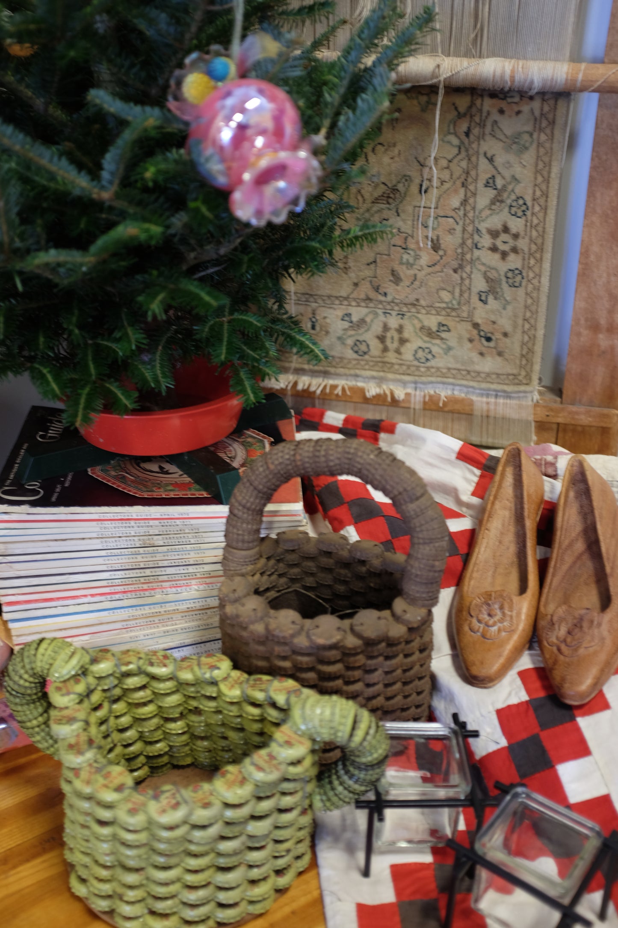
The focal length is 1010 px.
[INFO] the pink iridescent ornament at [254, 150] measured width: 3.1 inches
[INFO] distance from camera to the carved wooden shoe at [500, 575]: 42.2 inches
[INFO] the black metal stand at [467, 802] est. width: 4.1 inches
